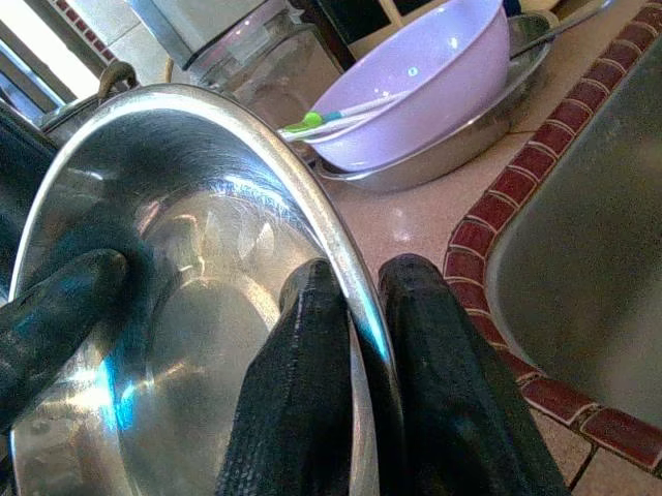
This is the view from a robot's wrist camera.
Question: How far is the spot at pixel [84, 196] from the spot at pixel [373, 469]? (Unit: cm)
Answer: About 13.2 cm.

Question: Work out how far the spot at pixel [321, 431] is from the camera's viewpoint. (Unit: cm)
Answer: About 5.6 cm.

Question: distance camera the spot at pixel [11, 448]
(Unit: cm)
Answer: About 14.9 cm.

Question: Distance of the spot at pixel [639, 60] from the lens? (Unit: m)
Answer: About 0.249 m.

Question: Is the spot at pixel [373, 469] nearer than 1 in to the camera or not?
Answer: No.

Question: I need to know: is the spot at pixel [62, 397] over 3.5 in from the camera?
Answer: Yes.

